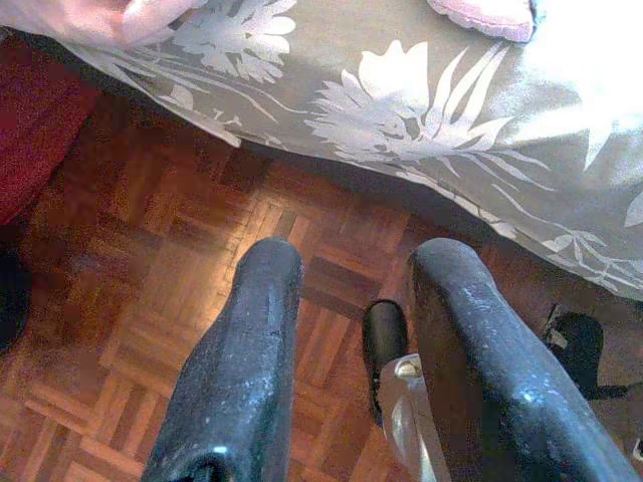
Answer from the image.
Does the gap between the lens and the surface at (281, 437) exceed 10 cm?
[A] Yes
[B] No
[B] No
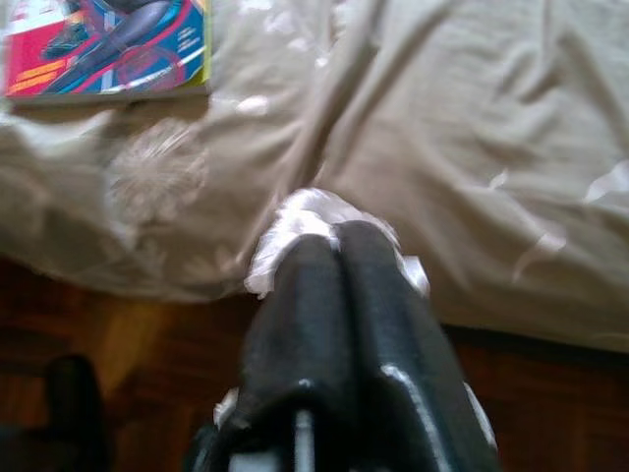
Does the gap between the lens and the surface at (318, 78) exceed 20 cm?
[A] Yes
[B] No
[A] Yes
